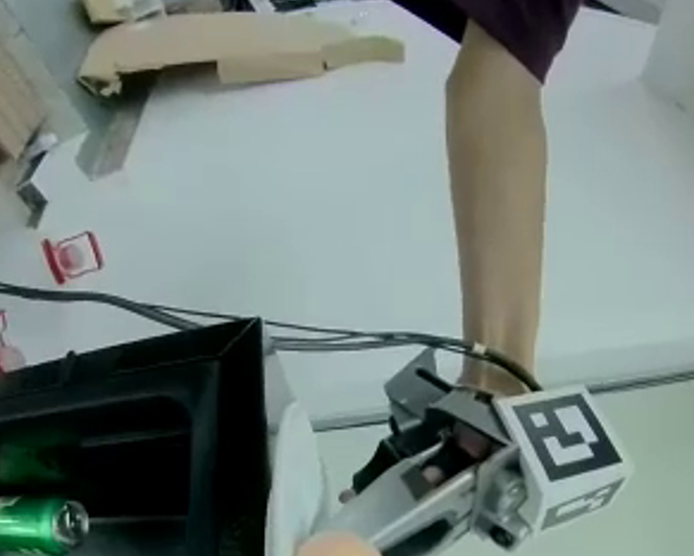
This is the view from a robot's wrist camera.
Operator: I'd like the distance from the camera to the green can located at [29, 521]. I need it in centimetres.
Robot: 21.6
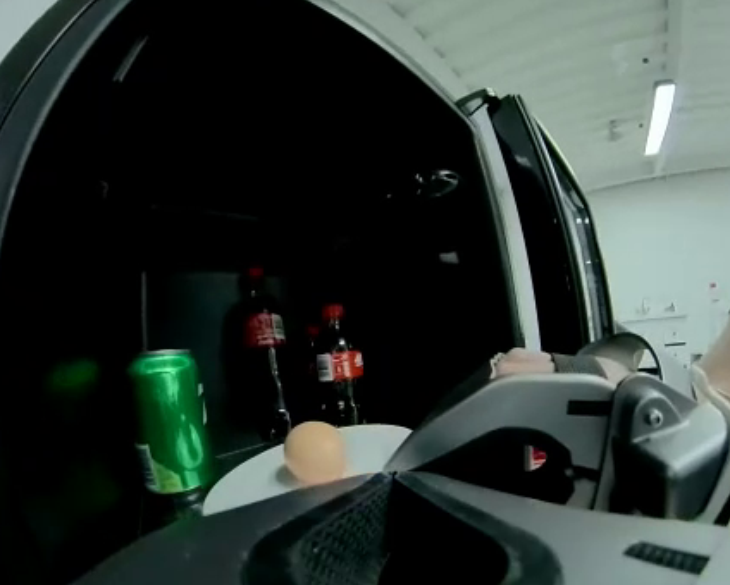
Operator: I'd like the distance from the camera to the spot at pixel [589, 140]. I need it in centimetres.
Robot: 234.8
